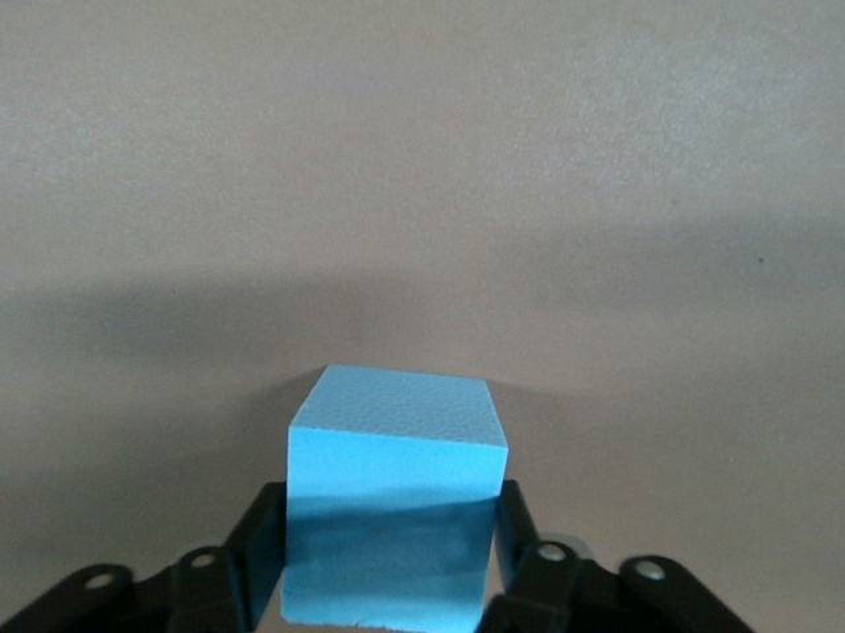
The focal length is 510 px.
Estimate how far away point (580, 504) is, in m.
0.20
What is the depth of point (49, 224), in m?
0.17
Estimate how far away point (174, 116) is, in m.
0.17
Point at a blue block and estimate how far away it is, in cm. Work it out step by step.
Location: (398, 454)
Edge pixels: (289, 492), (494, 507)
Apparent size = sqrt((494 - 289)**2 + (507 - 492)**2) = 206 px
Physical size ~ 5.5 cm
Distance = focal length * physical size / apparent size = 510 * 5.5 / 206 = 13.6 cm
